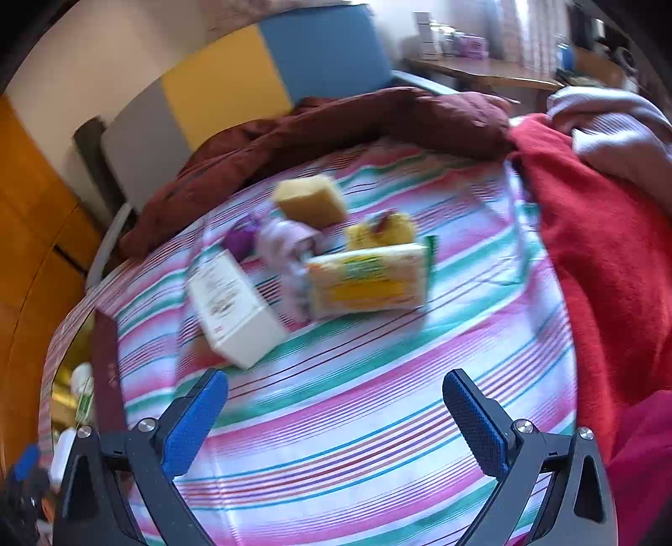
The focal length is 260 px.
- larger camera distance the surface at (269, 235) or the surface at (367, 444): surface at (269, 235)
- true distance the surface at (366, 511) to the white box seen at (231, 307) (centimeters): 18.7
- the white box seen at (231, 307) distance from viewpoint (centimeters): 19.5
- the surface at (236, 380)/the surface at (240, 128) closer to camera: surface at (236, 380)
- the surface at (367, 444) ↔ the surface at (269, 235) distance (centimeters): 19.9
- point-to-point distance the surface at (311, 503)–the surface at (386, 479) (centimeters): 5.9
